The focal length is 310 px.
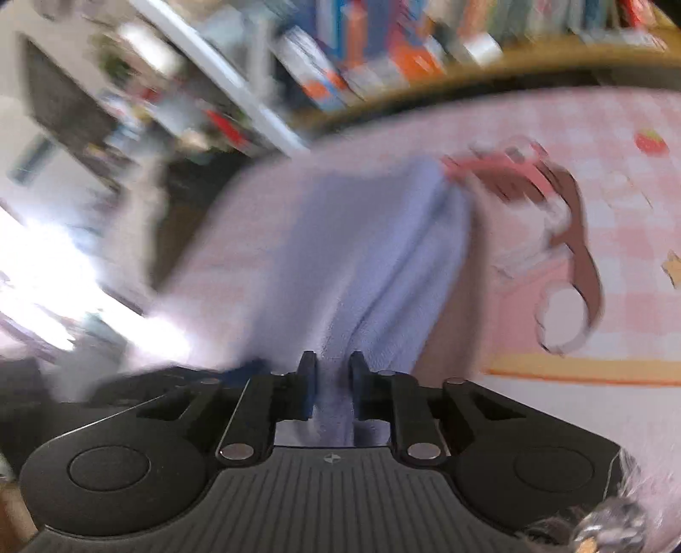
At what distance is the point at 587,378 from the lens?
122mm

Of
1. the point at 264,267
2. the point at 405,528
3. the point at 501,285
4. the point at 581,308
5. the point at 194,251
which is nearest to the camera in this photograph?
the point at 405,528

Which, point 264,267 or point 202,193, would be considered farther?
point 202,193

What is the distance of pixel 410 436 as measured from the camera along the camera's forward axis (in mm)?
61

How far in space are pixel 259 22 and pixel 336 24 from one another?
11.7 cm

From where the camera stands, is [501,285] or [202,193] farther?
[202,193]

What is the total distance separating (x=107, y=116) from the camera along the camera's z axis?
118.9 cm

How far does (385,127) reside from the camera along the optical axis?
1.330 ft

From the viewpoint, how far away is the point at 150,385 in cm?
18.2

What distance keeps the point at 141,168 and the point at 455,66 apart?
2.685 feet

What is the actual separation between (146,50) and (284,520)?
2.294 feet

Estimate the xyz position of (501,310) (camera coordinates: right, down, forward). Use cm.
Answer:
(10.7, 1.7, 17.7)

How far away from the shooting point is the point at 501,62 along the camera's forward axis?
274mm

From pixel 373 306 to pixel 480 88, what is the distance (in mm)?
467

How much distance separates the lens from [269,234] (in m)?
0.418

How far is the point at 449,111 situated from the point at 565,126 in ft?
0.520

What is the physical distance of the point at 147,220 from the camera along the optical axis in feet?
2.199

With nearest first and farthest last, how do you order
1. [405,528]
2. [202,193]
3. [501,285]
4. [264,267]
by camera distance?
[405,528], [501,285], [264,267], [202,193]

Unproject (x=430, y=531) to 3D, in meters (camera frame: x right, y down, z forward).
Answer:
(0.015, 0.038, 0.036)

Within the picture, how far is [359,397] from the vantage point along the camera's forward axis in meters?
0.095

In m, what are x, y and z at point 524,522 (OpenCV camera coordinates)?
(0.031, 0.038, 0.032)

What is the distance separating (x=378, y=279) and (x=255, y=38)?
0.452 metres

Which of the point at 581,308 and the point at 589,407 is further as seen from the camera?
the point at 581,308
